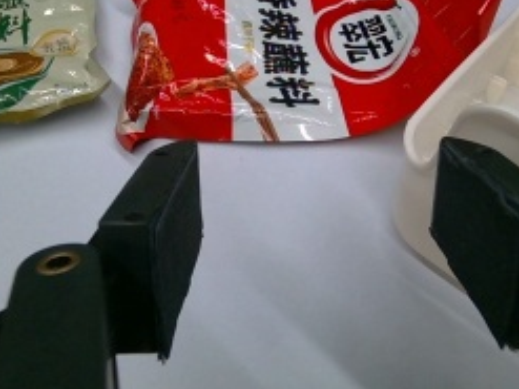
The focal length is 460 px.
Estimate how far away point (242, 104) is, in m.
0.230
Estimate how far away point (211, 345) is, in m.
0.167
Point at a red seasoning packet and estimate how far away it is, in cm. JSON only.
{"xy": [291, 59], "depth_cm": 26.5}
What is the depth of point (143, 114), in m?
0.221
